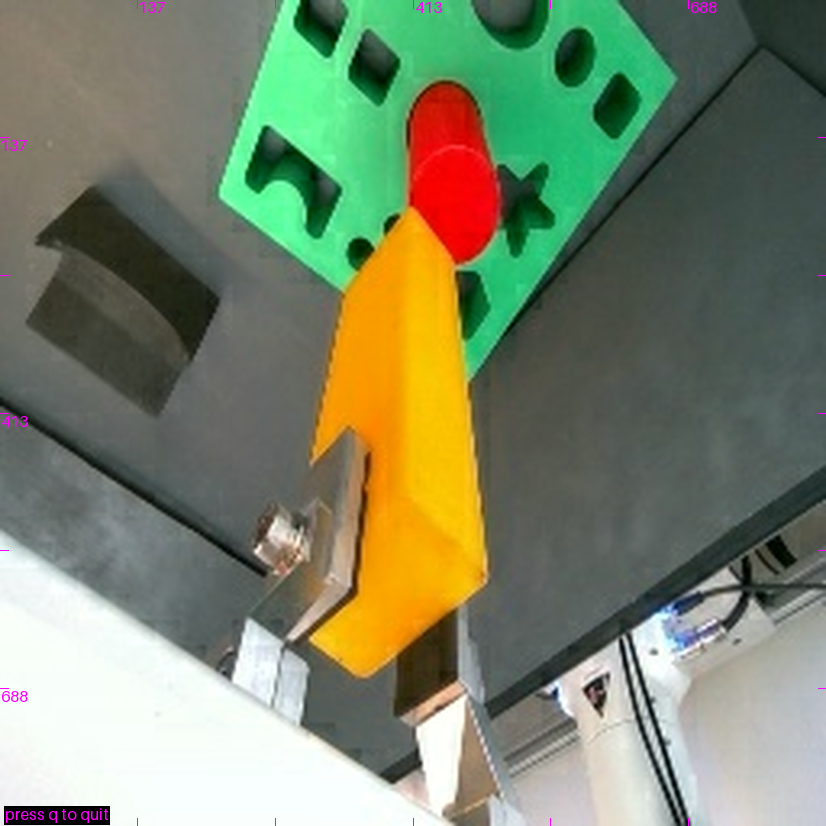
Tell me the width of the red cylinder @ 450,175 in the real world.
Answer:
45 millimetres.
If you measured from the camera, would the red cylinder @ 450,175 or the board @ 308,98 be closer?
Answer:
The red cylinder.
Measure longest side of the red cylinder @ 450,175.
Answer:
99 millimetres.
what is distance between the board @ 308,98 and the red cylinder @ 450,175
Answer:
135 millimetres.
